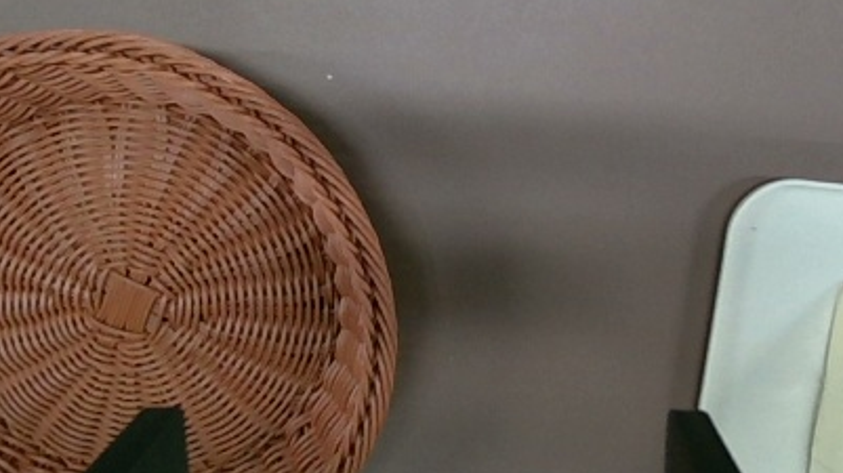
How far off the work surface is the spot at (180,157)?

1.6 centimeters

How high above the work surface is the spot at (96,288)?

1.7 centimeters

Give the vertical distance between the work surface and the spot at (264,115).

5.9 centimeters

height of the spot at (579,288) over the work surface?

0.0 centimeters

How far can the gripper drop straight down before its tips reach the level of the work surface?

28.4 centimeters

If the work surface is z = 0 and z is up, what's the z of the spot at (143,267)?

1.7 centimeters

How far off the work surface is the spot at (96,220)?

1.6 centimeters

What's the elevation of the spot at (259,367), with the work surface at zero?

1.7 centimeters

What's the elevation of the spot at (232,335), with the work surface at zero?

1.7 centimeters

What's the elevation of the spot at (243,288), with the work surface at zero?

1.7 centimeters

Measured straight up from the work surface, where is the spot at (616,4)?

0.0 centimeters

